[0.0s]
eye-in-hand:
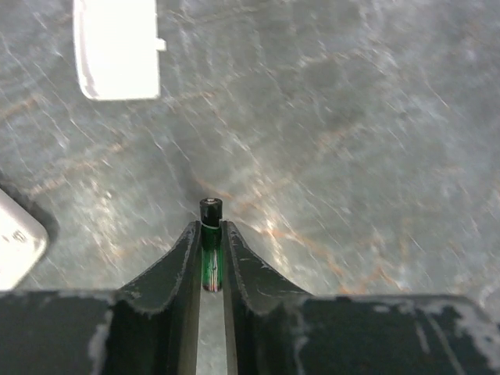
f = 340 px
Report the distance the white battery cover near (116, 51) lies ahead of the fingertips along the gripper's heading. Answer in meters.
0.068
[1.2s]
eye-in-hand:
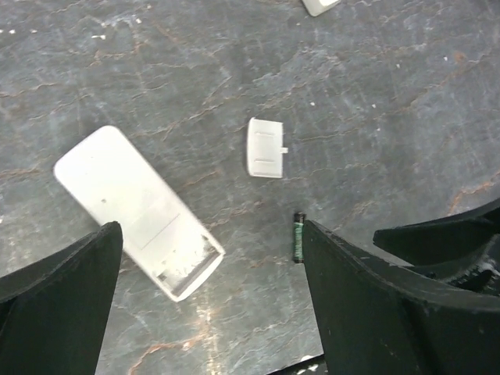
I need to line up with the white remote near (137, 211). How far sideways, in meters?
0.052 to the left
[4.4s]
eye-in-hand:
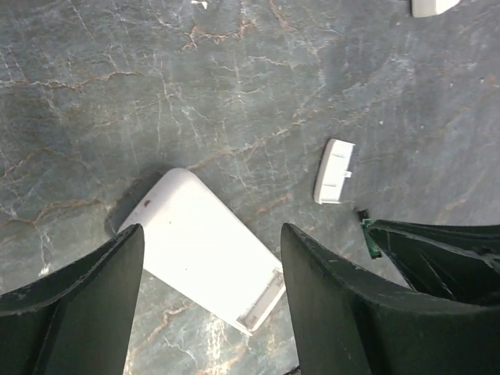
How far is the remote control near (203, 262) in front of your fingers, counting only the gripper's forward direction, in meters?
0.008
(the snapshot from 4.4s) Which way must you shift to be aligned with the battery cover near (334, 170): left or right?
right
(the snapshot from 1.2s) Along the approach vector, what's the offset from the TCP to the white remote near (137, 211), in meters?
0.058
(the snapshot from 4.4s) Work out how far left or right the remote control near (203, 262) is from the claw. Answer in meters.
0.005 to the left
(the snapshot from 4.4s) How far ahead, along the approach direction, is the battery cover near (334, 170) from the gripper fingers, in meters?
0.093
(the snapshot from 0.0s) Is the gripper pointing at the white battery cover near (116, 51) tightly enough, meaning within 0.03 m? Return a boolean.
false
